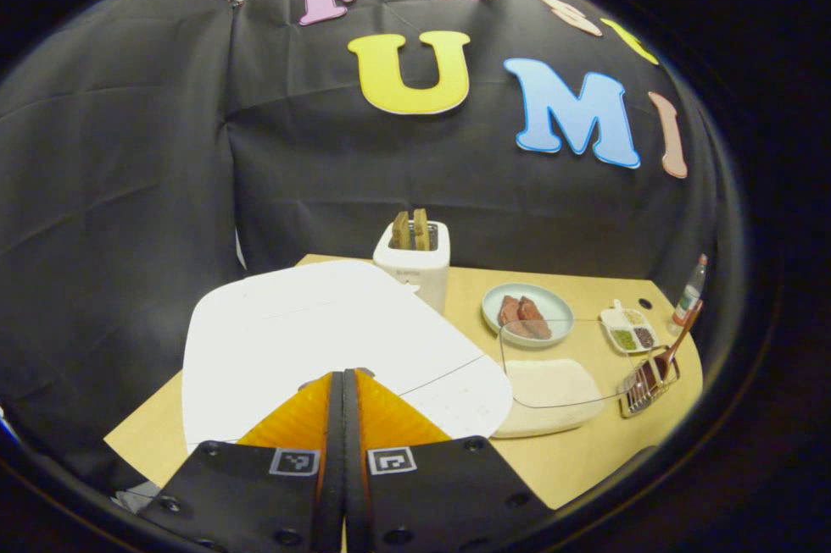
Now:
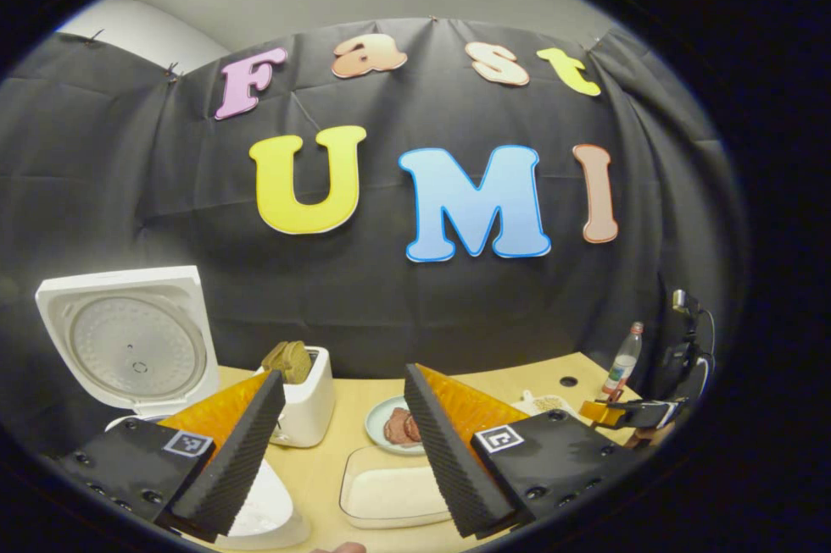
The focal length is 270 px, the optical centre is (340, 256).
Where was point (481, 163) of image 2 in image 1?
[577, 81]
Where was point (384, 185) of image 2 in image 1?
[490, 81]
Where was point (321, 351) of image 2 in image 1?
[439, 225]
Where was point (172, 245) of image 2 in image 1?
[260, 136]
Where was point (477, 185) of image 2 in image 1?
[577, 96]
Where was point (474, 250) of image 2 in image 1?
[577, 148]
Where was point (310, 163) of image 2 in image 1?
[415, 57]
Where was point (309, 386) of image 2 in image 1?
[442, 254]
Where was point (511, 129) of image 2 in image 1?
[598, 63]
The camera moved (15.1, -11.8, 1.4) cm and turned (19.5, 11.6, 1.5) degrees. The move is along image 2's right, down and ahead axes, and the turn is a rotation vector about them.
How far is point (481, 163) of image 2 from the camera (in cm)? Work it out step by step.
Same point in image 1: (577, 81)
Lens distortion: too large to triangulate
Depth by eye ≈ 58.1 cm
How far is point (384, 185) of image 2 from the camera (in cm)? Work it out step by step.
Same point in image 1: (490, 81)
Lens distortion: too large to triangulate
Depth by eye ≈ 65.2 cm
